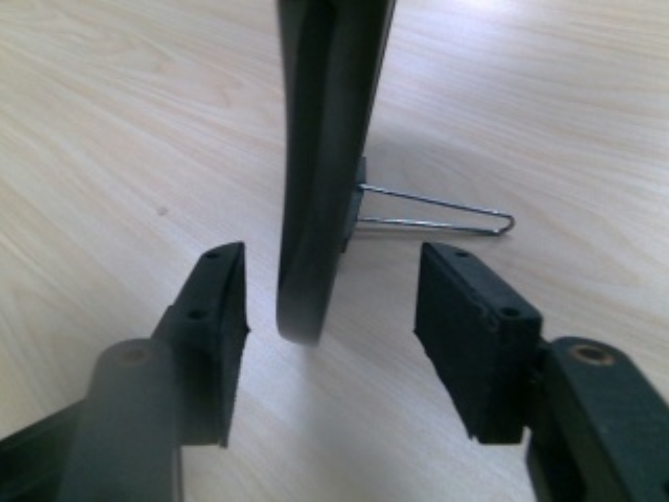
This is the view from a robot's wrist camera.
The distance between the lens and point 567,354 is 7.2 centimetres.
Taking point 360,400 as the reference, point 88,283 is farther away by 4.1 centimetres.
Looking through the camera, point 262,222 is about 22.9 centimetres away.
